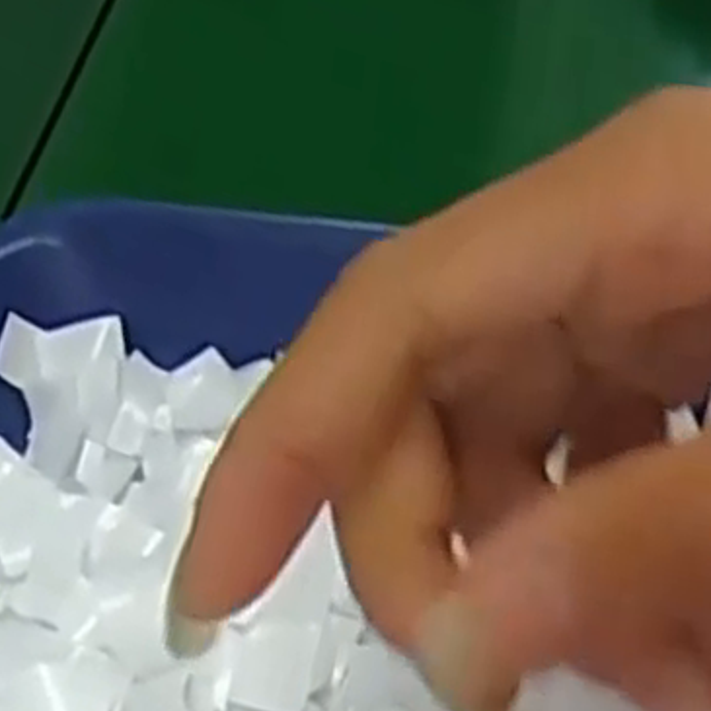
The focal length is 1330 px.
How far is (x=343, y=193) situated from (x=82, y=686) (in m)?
0.402

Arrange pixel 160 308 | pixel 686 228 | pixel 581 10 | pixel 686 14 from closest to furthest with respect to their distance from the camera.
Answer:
1. pixel 686 228
2. pixel 160 308
3. pixel 686 14
4. pixel 581 10

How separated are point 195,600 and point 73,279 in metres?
0.167

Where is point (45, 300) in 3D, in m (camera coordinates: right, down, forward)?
(-0.074, -0.014, 0.326)

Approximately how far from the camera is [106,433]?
31.9 centimetres

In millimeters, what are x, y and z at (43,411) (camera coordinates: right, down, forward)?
(-73, 13, 323)

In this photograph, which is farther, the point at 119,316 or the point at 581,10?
the point at 581,10

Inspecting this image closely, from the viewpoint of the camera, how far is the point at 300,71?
1.974ft

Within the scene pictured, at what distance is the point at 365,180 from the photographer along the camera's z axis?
64.4 centimetres

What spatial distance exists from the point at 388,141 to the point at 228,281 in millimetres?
318

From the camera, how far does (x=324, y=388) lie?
0.548 ft

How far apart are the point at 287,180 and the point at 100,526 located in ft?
1.233

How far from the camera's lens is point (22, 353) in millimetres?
324

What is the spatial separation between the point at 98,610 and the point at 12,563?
2.2 cm

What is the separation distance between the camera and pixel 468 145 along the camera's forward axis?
0.623 meters

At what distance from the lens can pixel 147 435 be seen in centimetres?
31.5

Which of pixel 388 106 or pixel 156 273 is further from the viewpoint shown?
pixel 388 106

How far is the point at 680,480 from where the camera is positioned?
0.515 feet

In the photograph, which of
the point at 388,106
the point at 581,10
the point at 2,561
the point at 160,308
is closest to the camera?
the point at 2,561

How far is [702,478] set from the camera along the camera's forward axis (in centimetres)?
15.7

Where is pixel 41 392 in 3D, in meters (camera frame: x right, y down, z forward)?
(-0.074, 0.008, 0.323)

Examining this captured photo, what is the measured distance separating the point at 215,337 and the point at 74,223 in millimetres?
43

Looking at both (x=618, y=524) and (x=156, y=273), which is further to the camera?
(x=156, y=273)
